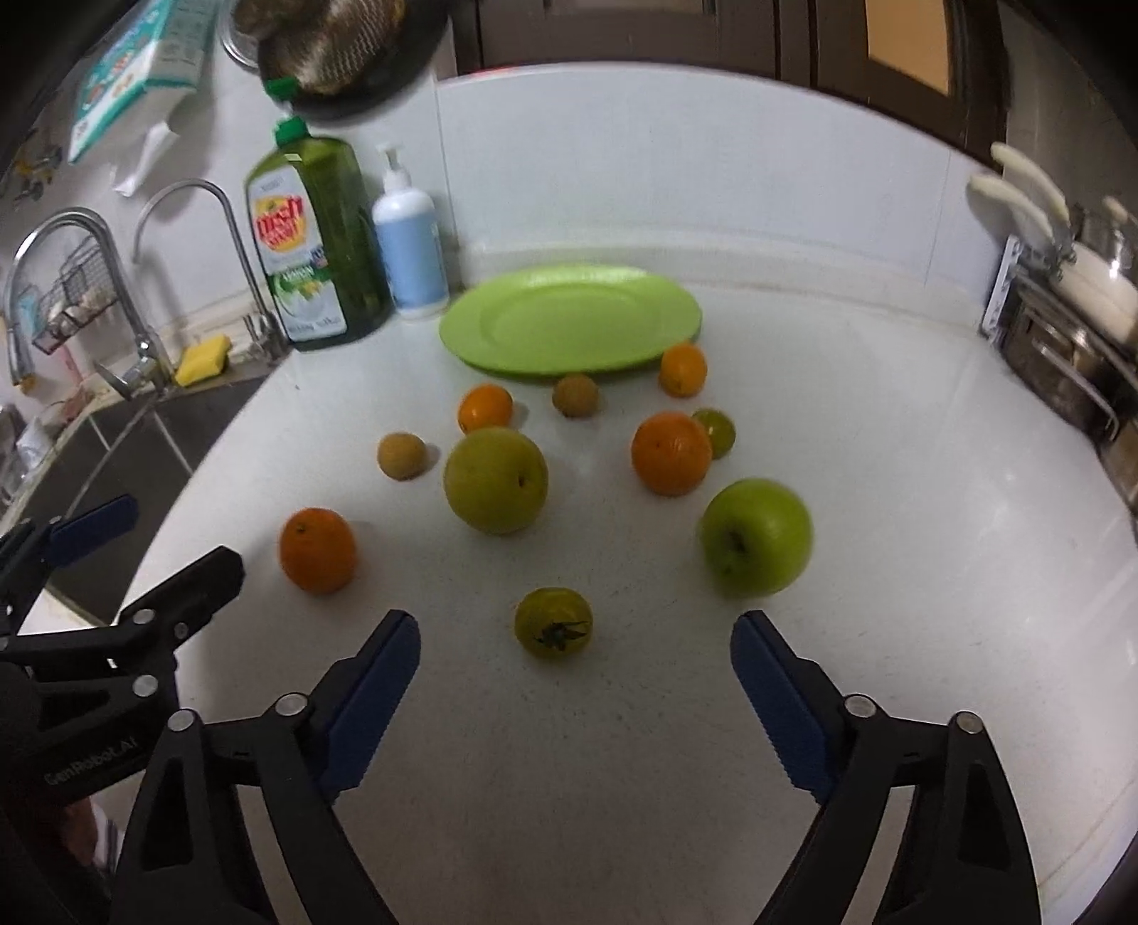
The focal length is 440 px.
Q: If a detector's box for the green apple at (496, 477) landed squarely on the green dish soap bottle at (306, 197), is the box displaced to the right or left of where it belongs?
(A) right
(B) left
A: (B) left
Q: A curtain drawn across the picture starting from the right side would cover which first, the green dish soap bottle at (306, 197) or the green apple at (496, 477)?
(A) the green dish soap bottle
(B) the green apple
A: (B) the green apple
